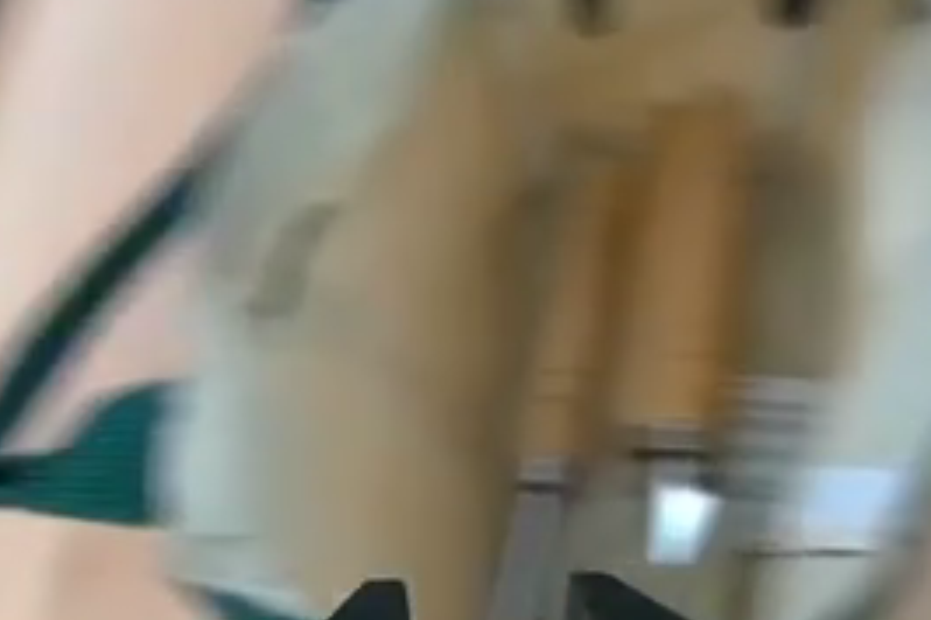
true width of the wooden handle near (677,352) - 1 inch.
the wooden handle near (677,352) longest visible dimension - 3 inches.
